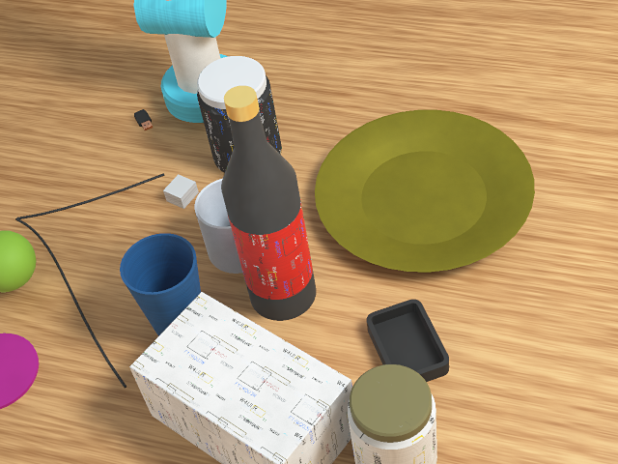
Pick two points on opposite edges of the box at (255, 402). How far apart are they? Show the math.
Physical span ≈ 21.4 cm
Opposite edges: (152, 342), (339, 452)
Span in the image = √((339 - 152)² + (452 - 342)²) = 217 px
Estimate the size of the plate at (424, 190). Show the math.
Physical span ≈ 25.7 cm
Opposite edges: (315, 190), (534, 190)
Span in the image = 534 - 315 = 219 px
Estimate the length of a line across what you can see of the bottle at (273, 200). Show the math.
Physical span ≈ 7.3 cm
Opposite edges: (227, 210), (299, 195)
Span in the image = √((299 - 227)² + (210 - 195)²) = 74 px
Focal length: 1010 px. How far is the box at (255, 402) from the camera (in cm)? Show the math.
Distance = focal length · physical span / span in the image = 1010 · 21.4 / 217 = 99.6 cm
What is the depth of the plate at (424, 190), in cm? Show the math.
Distance = focal length · physical span / span in the image = 1010 · 25.7 / 219 = 118.5 cm
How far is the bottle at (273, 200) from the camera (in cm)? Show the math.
Distance = focal length · physical span / span in the image = 1010 · 7.3 / 74 = 99.6 cm
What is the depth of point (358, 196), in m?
1.217
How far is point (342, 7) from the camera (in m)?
1.464
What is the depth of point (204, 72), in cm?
120.2
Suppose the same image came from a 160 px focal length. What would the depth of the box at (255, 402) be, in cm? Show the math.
Distance = focal length · physical span / span in the image = 160 · 21.4 / 217 = 15.8 cm
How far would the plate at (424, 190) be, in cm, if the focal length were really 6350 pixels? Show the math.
Distance = focal length · physical span / span in the image = 6350 · 25.7 / 219 = 745.2 cm
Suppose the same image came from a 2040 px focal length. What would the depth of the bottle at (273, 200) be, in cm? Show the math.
Distance = focal length · physical span / span in the image = 2040 · 7.3 / 74 = 201.2 cm
